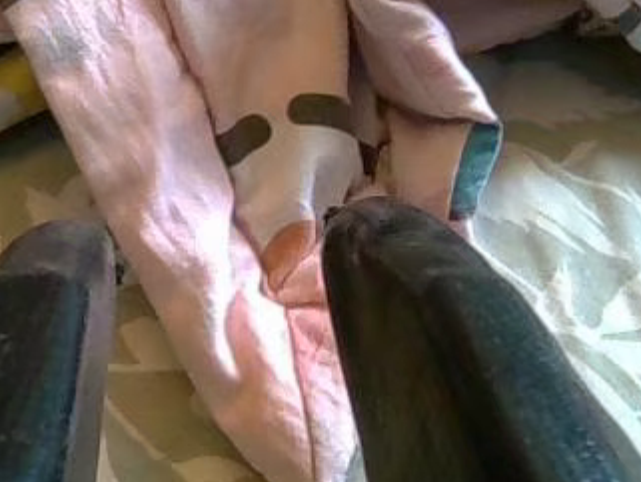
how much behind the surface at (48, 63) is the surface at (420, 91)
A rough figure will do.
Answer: 4 centimeters.
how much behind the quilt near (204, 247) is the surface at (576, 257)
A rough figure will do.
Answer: 7 centimeters.
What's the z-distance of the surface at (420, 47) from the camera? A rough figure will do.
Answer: 25 centimeters.
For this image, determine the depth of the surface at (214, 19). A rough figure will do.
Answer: 24 centimeters.
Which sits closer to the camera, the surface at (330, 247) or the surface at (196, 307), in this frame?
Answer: The surface at (330, 247).
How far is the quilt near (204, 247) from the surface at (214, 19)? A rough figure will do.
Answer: 7 centimeters.
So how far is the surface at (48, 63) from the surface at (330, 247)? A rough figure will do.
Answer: 14 centimeters.
